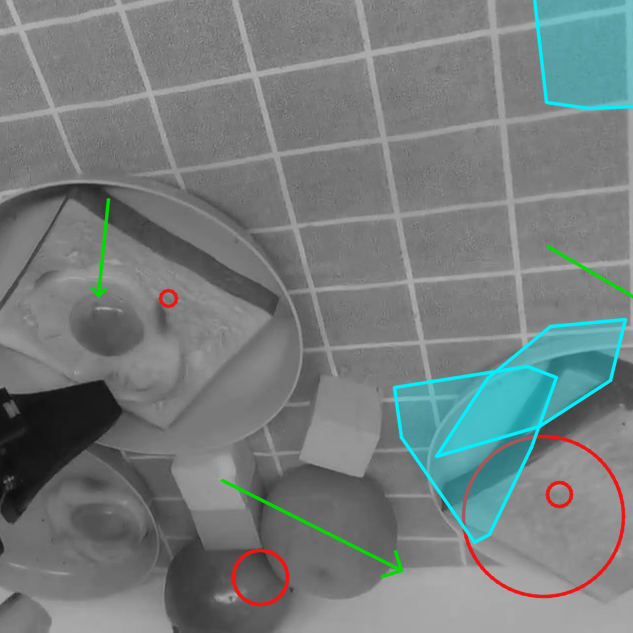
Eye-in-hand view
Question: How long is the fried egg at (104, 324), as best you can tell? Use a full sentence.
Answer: Along its longest axis, the fried egg at (104, 324) measures 0.089 meters.

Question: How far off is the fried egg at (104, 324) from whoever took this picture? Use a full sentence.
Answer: Looking through the camera, the fried egg at (104, 324) is about 0.447 meters away.

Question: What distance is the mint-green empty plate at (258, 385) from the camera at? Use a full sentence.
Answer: From where the picture was taken, the mint-green empty plate at (258, 385) is about 0.502 meters away.

